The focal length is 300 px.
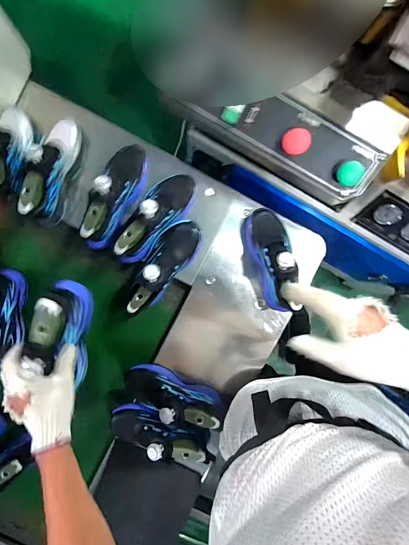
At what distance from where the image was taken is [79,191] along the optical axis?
0.694 m

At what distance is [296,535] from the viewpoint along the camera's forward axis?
241 mm

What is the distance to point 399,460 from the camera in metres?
0.362

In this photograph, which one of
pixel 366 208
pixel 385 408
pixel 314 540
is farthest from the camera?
pixel 366 208

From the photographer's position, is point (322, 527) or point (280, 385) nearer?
point (322, 527)

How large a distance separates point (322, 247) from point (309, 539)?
582 millimetres

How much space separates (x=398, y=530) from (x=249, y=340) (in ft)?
1.977

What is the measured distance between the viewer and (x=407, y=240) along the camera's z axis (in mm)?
761

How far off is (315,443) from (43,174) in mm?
645

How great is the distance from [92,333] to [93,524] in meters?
0.399

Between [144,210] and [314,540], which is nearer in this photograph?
[314,540]

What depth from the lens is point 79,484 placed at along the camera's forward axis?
40.2 centimetres

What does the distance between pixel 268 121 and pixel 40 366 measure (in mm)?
549

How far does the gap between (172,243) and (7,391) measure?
1.256ft

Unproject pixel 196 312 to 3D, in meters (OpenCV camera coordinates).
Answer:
(-0.026, 0.125, 0.898)

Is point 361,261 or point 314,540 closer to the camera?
point 314,540

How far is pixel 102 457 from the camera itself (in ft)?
2.205

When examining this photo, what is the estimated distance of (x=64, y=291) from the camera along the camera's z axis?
0.456 m

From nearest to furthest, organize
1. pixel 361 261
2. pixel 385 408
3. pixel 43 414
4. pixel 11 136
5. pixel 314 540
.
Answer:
pixel 314 540, pixel 43 414, pixel 385 408, pixel 11 136, pixel 361 261

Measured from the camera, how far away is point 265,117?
546mm

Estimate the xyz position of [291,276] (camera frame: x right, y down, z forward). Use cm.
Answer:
(16.7, 0.9, 58.3)

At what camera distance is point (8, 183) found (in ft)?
1.938

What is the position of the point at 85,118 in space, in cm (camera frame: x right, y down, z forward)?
(-27.9, -35.8, 69.8)
